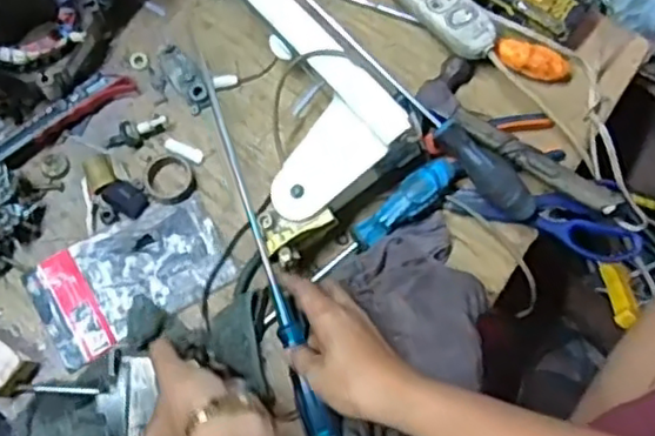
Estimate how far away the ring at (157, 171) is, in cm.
70.0
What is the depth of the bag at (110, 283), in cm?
67.9
